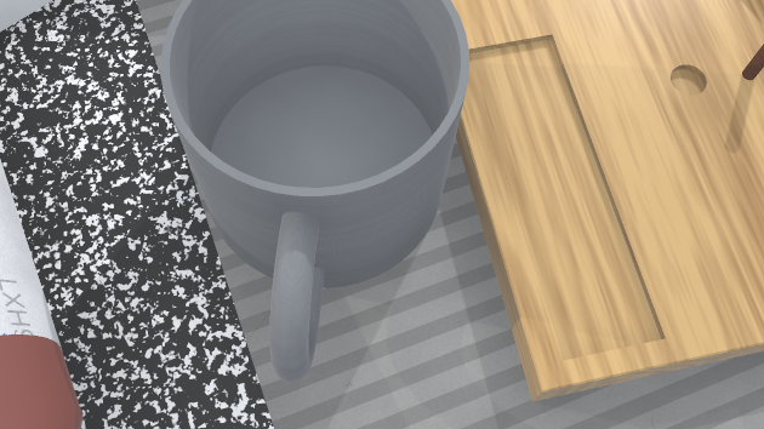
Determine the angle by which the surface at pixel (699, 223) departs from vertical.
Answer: 90 deg
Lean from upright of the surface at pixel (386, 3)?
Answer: 0 deg
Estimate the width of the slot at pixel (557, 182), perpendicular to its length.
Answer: 1.3 inches
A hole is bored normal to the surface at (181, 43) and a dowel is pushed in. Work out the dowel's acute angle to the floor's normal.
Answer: 90 deg
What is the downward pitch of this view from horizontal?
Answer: 68 deg
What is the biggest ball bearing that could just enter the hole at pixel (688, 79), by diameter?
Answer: 0.5 inches
